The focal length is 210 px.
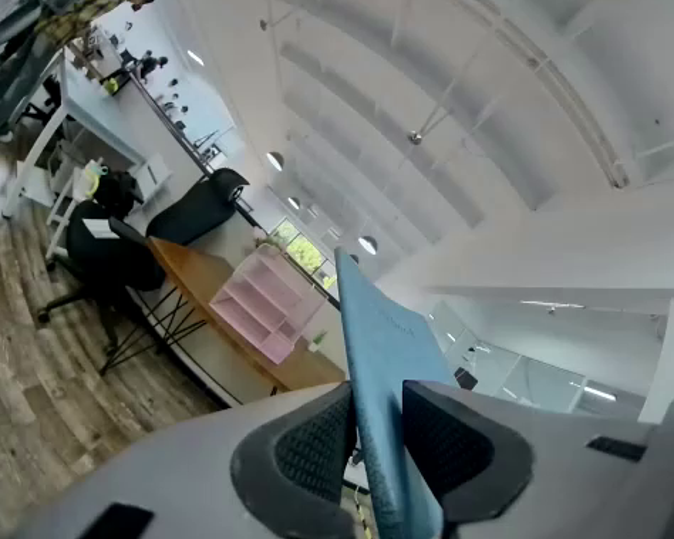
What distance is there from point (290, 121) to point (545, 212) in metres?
5.57

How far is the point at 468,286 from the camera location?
2.29m

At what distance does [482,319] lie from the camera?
3.40 m

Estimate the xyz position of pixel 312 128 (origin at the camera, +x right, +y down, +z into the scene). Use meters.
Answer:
(-0.680, -3.247, 4.573)

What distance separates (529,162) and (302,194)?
20.778ft

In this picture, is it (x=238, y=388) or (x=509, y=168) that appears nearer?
(x=238, y=388)

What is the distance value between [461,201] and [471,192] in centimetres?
34.0

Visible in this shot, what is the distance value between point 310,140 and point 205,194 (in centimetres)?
460.3

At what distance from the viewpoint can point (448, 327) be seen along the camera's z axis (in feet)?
12.49

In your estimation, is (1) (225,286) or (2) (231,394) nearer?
(1) (225,286)

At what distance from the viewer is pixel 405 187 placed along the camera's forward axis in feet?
13.03

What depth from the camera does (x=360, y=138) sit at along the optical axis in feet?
12.80

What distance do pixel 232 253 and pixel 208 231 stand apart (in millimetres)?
248

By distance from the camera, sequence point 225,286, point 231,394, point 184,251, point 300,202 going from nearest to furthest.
point 225,286
point 184,251
point 231,394
point 300,202

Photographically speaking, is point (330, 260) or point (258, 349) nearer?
point (258, 349)

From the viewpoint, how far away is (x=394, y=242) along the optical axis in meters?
5.56

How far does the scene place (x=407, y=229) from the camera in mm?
4869

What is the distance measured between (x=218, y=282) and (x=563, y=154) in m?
3.07

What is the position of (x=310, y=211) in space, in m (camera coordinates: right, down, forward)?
(-0.923, -1.980, 7.308)

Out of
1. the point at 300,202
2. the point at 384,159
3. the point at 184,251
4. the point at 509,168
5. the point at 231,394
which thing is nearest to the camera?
the point at 184,251

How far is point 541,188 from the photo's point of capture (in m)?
1.78

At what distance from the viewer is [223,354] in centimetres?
124.9

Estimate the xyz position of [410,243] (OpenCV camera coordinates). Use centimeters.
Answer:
(182.7, -66.2, 516.5)
